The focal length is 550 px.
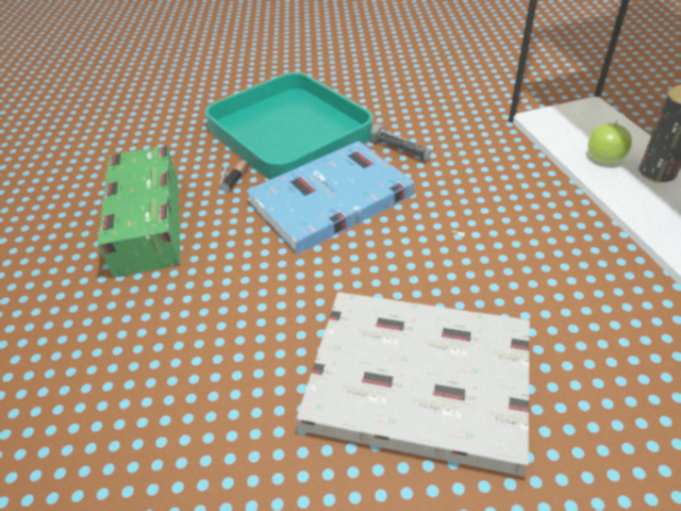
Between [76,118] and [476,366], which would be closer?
[476,366]

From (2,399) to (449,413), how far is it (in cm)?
50.4

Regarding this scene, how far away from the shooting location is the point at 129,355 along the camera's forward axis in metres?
0.666

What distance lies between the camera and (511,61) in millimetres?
1142

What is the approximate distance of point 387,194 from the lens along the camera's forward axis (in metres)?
0.816

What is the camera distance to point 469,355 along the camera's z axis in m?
0.607

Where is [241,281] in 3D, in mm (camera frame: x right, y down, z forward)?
(-134, 35, 741)

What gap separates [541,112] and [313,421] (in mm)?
703

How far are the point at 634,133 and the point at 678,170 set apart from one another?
134mm

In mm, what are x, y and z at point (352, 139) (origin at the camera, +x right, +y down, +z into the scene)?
(21, -196, 933)

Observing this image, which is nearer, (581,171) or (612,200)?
(612,200)

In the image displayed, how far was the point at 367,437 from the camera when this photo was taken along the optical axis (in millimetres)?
555

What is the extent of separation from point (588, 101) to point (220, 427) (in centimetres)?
83.8

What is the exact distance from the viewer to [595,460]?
54.1 centimetres

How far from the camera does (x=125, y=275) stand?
2.492 ft

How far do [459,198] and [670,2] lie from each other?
0.918 meters

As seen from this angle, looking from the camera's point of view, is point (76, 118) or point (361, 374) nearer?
point (361, 374)

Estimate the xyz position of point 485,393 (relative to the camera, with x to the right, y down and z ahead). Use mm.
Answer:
(151, 144, 573)

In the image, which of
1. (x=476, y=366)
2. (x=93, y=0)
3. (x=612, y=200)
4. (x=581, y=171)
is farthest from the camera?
(x=93, y=0)

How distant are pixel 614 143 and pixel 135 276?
2.361 ft

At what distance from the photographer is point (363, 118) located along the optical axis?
3.229ft

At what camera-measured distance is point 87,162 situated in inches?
38.10

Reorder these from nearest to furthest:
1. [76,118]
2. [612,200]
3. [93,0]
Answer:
[612,200] < [76,118] < [93,0]
